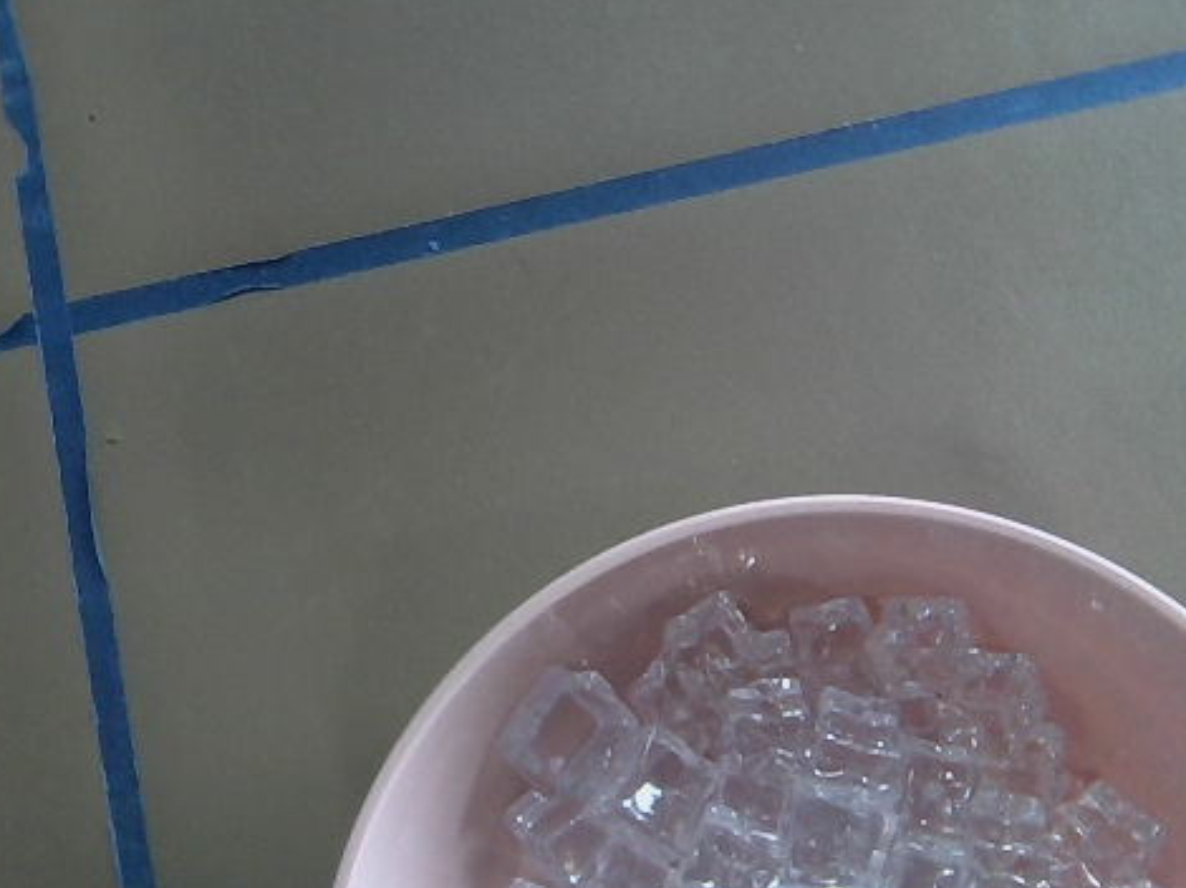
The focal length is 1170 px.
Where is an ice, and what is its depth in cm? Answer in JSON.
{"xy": [566, 735], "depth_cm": 27.9}
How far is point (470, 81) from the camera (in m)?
0.339
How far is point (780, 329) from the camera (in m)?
0.326
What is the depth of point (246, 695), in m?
0.329
